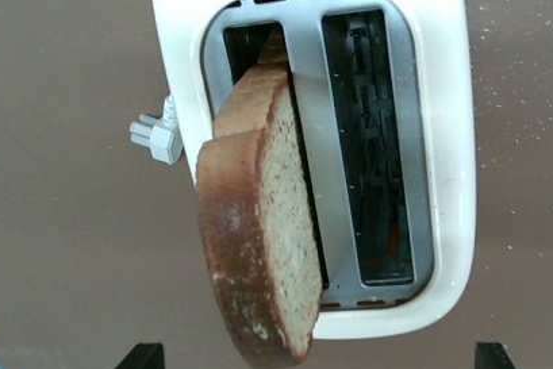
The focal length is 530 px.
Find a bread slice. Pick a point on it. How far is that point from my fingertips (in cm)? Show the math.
Where the fingertips would meet: at (321, 353), depth: about 16.4 cm
Bread slice: at (258, 234), depth: about 16.4 cm
Forward = object depth - fingertip depth = 16.4 - 16.4 = 0.0 cm
Right of the fingertips: about -2.0 cm
Down from the fingertips: about -3.8 cm
Straight-line distance = sqrt(forward^2 + right^2 + down^2) = sqrt(0.0^2 + (-2.0)^2 + (-3.8)^2) = 4.3 cm
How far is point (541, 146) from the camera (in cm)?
38.2
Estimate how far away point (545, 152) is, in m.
0.383
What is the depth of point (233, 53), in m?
0.220
